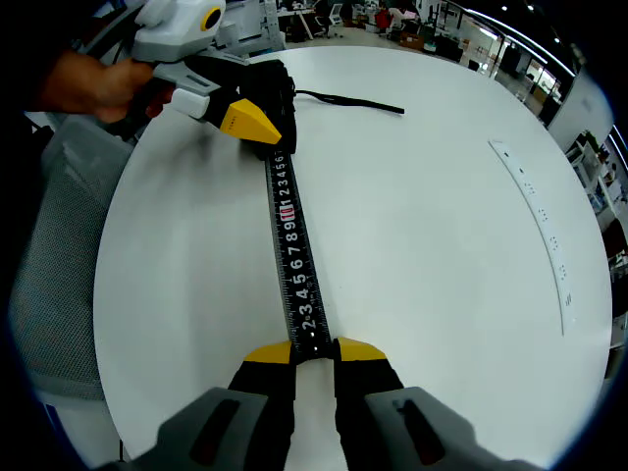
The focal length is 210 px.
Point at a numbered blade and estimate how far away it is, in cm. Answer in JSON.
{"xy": [292, 255], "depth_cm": 12.9}
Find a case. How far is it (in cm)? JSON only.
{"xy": [272, 87], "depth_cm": 13.2}
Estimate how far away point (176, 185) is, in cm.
18.2
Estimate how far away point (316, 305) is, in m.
0.116
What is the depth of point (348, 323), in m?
0.127
